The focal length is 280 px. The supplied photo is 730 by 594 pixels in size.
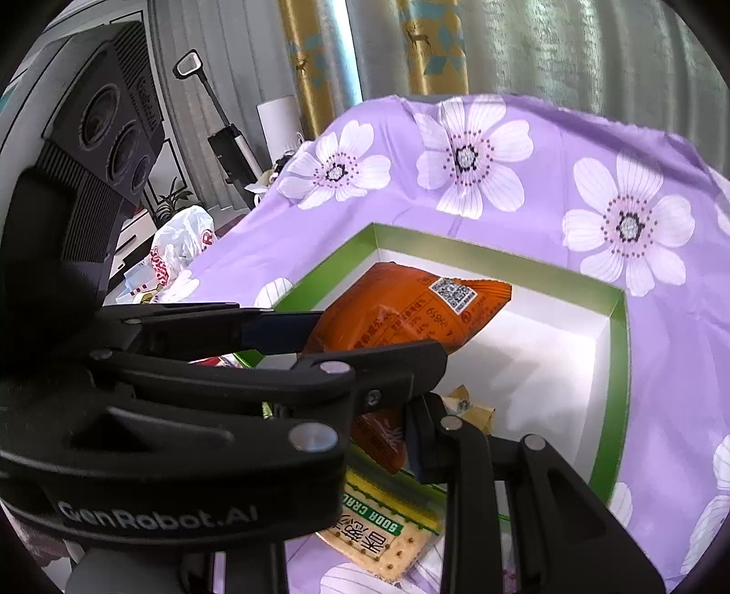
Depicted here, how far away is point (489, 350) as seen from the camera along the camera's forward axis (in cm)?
23.6

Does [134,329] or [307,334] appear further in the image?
[307,334]

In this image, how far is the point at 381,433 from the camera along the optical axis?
93 millimetres

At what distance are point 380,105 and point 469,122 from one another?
21.5 cm

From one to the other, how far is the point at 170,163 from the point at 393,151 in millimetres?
2226

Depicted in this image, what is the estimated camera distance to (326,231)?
1.380 ft

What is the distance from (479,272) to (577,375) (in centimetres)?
13.9

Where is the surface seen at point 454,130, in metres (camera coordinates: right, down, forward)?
(0.152, -0.289, 0.403)

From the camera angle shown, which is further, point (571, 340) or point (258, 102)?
point (258, 102)

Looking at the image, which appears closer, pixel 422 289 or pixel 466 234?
pixel 422 289

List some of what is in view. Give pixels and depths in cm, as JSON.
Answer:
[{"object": "tan packet", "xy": [475, 407], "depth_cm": 15.4}]

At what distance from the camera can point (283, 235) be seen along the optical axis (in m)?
0.451

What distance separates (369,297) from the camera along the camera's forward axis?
0.107 m

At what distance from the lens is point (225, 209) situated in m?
1.891

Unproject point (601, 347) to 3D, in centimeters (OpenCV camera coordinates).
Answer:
(21.5, 4.5, 18.7)

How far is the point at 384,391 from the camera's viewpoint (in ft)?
0.228

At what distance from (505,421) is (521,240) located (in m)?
0.283

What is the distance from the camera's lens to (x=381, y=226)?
29.5cm
